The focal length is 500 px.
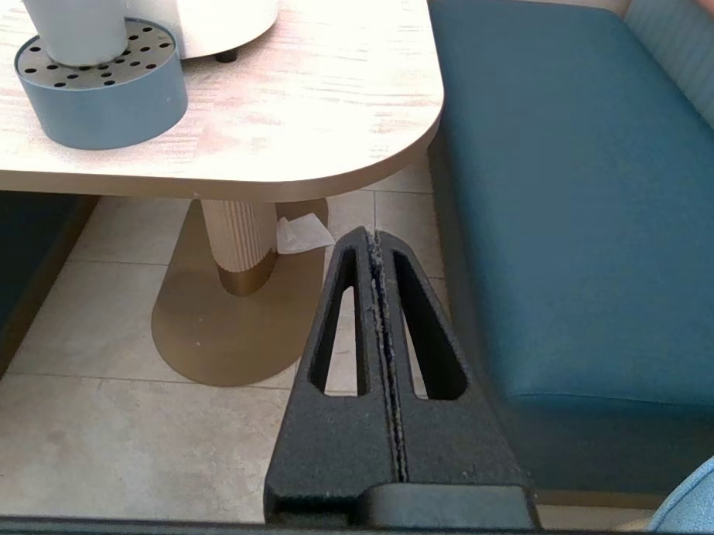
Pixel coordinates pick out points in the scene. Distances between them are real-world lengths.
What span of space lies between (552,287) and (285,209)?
77.0 centimetres

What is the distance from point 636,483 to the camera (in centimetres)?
79.3

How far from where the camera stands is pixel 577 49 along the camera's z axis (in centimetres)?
112.1

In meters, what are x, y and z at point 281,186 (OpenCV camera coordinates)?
(-0.056, -0.059, 0.364)

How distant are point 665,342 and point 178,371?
2.775ft

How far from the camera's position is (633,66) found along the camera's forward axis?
3.521ft

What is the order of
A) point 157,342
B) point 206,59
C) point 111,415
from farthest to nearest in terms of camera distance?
point 157,342 > point 111,415 > point 206,59

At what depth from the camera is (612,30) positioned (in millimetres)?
1190

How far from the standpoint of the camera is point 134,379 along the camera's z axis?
0.99m

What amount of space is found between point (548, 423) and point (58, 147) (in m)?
0.61

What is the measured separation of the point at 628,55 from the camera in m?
1.11

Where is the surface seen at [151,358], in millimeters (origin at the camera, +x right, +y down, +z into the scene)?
(-435, 192, 1026)

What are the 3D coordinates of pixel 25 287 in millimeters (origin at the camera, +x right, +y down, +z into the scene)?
(-690, 41, 993)

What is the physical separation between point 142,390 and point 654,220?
37.07 inches

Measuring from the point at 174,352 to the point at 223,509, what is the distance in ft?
1.12

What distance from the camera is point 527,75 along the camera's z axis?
1.04 m

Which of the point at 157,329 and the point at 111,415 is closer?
the point at 111,415

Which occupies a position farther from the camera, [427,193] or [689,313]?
[427,193]

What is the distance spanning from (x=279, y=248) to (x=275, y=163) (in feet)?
2.79

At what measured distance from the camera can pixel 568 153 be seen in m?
0.86

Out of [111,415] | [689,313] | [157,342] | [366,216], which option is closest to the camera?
[689,313]

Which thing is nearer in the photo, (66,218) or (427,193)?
(66,218)

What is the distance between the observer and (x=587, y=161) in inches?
33.12
